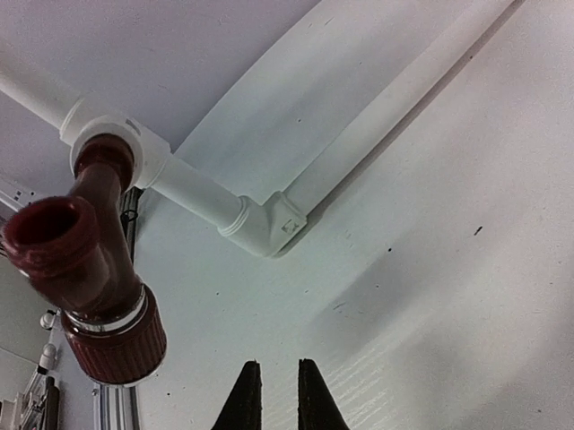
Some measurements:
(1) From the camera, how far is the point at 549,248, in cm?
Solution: 10.9 centimeters
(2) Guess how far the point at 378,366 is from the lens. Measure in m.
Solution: 0.144 meters
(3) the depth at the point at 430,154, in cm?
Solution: 19.0 centimeters
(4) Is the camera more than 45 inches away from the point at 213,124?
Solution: no
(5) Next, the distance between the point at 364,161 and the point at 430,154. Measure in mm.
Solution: 55 millimeters
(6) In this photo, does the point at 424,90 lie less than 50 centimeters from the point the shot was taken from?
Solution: yes
